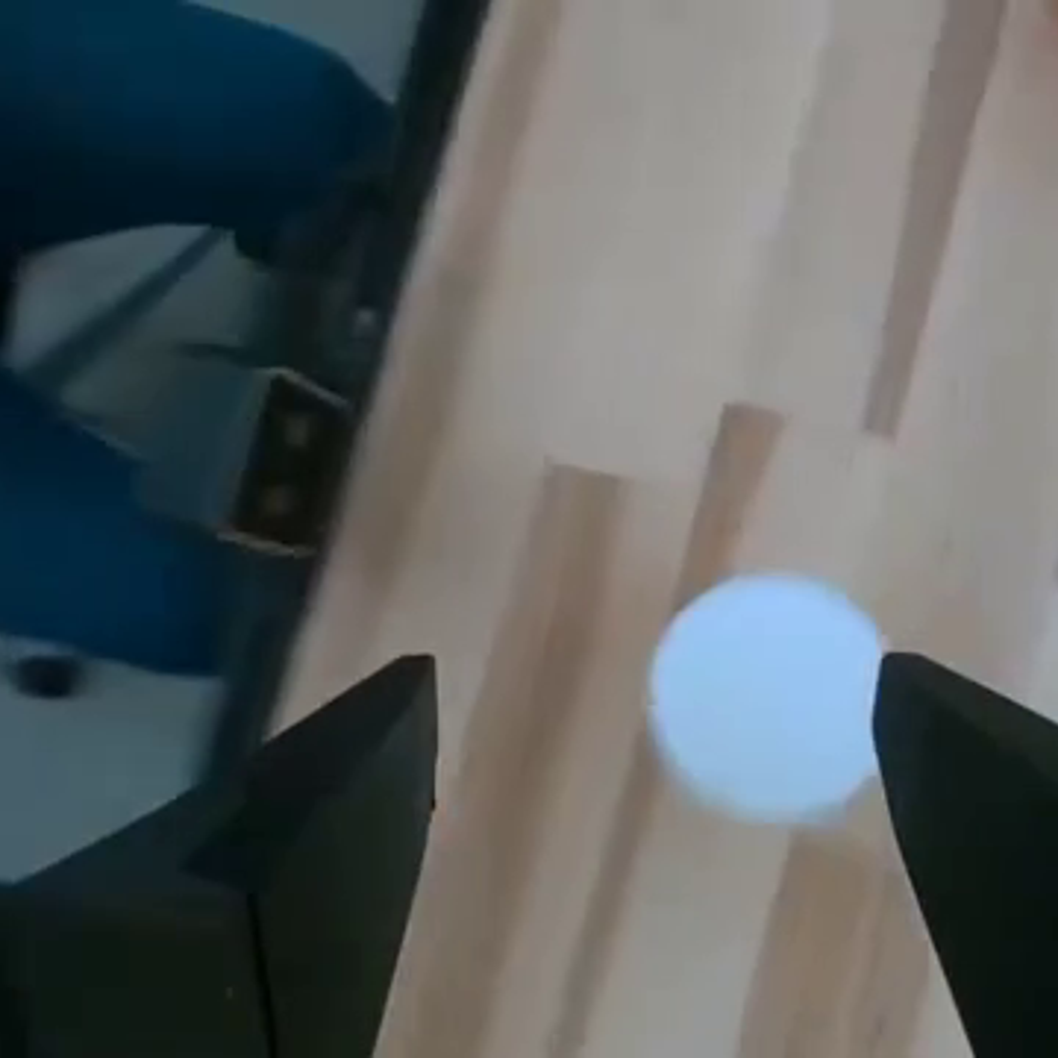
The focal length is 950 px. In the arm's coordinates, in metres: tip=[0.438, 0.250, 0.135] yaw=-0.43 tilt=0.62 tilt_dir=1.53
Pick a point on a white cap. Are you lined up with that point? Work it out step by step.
White cap: pixel (768, 697)
Going straight down, the gripper lands at: (716, 714)
Error right in the image ≈ 0.009 m
Error up in the image ≈ 0.003 m
Image right, in the arm's axes = (cos(yaw), sin(yaw)) = (cos(-0.43), sin(-0.43)) = (0.909, -0.417)
Image up, in the arm's axes = (-sin(yaw), cos(yaw)) = (0.417, 0.909)
Move = error right × image right + error up × image up = 0.009 × (0.909, -0.417) + 0.003 × (0.417, 0.909) = (0.009, -0.001) m
Goal = tip + move = (0.438, 0.250) + (0.009, -0.001) = (0.447, 0.249) m
Distance to move = √(0.009² + (-0.001)²) = 0.009 m
Lined up (within 0.02 m)? 0.009 < 0.02, so yes
